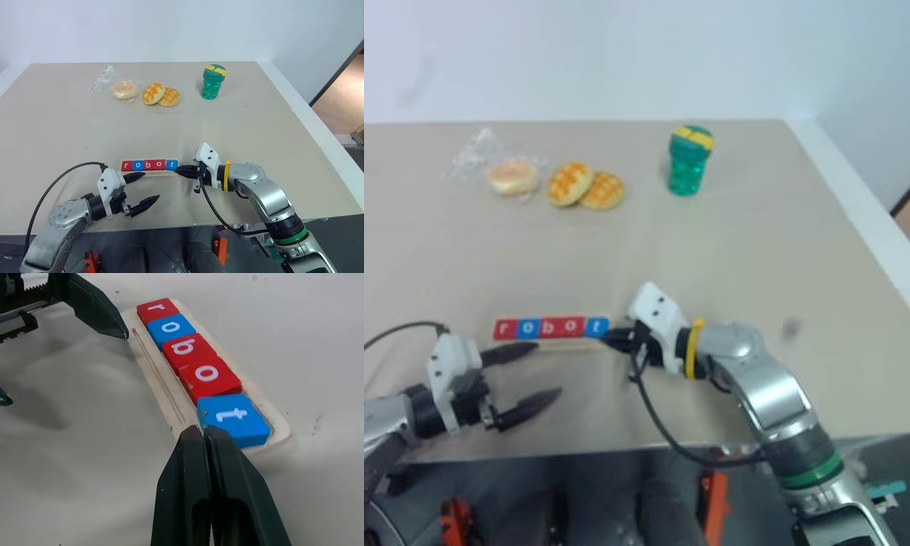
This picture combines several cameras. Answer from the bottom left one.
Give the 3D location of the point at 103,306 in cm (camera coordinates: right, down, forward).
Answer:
(-5.0, -6.8, 14.8)

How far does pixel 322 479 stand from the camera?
0.365ft

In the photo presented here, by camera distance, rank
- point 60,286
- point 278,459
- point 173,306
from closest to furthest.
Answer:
point 278,459 < point 60,286 < point 173,306

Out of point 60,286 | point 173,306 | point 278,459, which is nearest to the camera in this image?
point 278,459

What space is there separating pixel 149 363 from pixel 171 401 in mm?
42

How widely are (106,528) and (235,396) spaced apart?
94 mm

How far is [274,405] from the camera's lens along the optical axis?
143 millimetres

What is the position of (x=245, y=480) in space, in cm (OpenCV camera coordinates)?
(1.9, 2.0, 6.4)

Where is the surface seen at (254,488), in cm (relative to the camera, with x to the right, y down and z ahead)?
(2.1, 2.3, 6.3)

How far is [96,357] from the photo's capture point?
0.187 metres

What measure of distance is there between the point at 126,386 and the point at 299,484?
12.6cm

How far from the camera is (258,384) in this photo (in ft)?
0.516

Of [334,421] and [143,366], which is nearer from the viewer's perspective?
[334,421]

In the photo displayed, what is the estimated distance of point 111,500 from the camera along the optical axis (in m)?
0.116

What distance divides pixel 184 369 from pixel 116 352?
0.075 meters

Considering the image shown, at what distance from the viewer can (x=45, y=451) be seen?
0.448 ft

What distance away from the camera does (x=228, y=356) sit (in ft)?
0.537

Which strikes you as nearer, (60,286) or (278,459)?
(278,459)

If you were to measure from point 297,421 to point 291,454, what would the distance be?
0.078 ft

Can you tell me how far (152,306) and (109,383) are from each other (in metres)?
0.085

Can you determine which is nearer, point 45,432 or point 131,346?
point 45,432

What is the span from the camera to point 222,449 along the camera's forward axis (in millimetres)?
75

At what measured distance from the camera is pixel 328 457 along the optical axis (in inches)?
4.66
